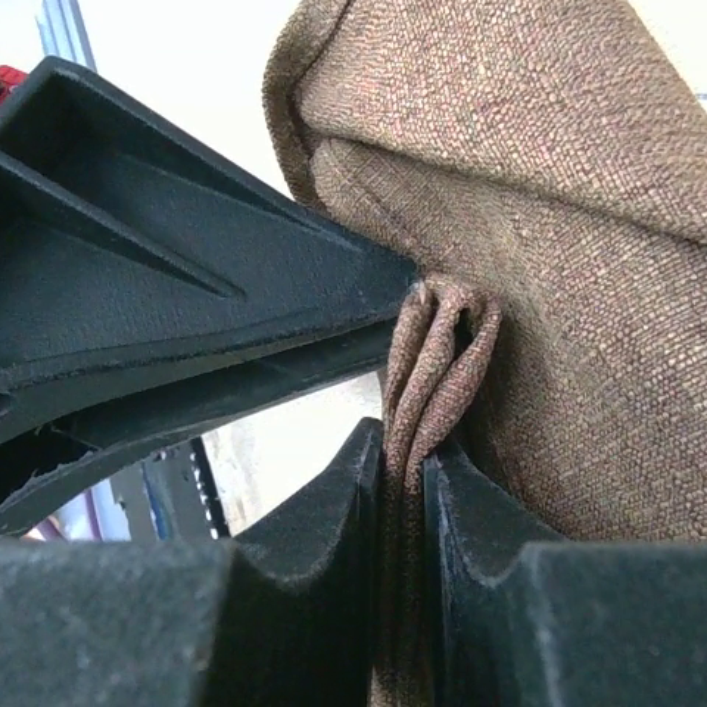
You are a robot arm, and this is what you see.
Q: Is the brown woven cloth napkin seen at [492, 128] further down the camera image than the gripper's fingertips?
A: no
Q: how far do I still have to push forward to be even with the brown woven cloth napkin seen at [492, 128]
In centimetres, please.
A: 1.0 centimetres
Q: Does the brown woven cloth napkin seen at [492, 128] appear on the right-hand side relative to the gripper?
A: yes
